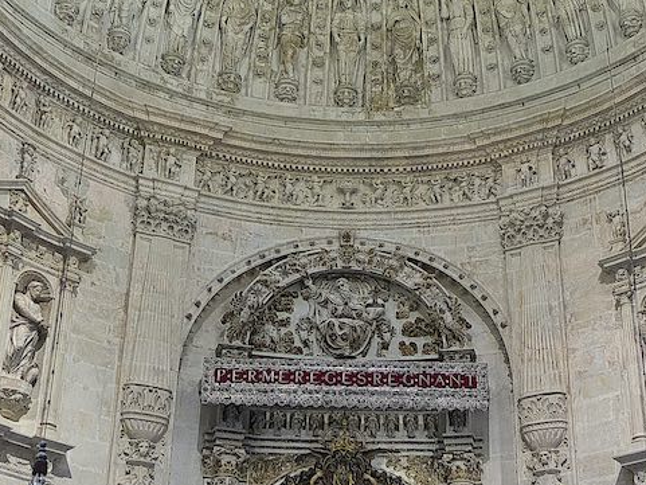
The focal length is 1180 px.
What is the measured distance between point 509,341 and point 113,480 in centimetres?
672

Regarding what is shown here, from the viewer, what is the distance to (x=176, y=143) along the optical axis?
807 inches

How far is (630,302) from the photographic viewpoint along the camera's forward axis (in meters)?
18.4

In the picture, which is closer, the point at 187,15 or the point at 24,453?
the point at 24,453

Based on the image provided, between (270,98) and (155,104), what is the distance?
243 centimetres

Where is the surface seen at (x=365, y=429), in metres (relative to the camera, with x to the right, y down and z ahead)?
(0.71, 3.06, 19.38)

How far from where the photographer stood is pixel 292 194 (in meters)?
21.2

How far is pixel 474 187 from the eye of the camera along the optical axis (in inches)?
824

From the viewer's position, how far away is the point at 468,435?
1898 cm

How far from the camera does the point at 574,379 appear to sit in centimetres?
1853

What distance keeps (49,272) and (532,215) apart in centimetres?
802

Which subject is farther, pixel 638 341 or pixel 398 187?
pixel 398 187

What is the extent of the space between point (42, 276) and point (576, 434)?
864cm

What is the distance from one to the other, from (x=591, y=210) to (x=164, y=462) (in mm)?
8058

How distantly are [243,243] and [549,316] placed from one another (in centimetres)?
542

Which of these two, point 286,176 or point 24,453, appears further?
point 286,176

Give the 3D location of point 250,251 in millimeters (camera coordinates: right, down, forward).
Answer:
(-1258, 159, 20514)

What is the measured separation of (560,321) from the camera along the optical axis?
19003 mm

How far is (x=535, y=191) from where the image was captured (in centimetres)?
2015

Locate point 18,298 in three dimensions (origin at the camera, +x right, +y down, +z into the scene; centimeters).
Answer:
(-458, 84, 1783)

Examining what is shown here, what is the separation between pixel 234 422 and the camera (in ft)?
62.5
